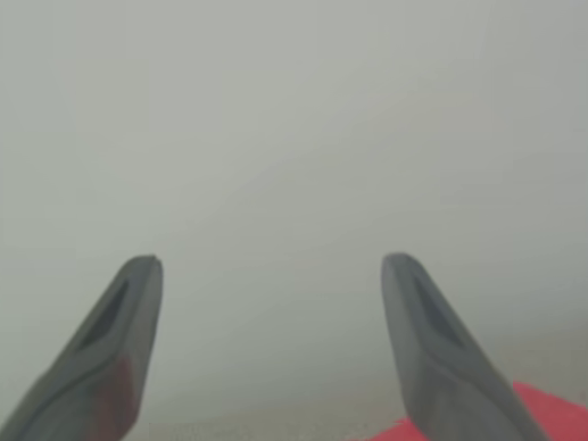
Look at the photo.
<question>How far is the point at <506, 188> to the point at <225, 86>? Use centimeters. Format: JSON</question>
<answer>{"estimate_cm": 31.3}</answer>
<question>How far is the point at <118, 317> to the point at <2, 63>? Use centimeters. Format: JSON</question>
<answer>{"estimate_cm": 47.4}</answer>
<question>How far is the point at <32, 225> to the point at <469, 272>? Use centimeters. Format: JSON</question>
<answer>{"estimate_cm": 45.7}</answer>
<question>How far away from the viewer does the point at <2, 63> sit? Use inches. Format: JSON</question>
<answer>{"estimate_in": 18.8}</answer>
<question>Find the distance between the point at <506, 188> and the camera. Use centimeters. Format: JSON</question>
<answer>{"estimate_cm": 59.8}</answer>
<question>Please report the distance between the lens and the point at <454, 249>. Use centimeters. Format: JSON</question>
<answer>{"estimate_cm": 61.1}</answer>
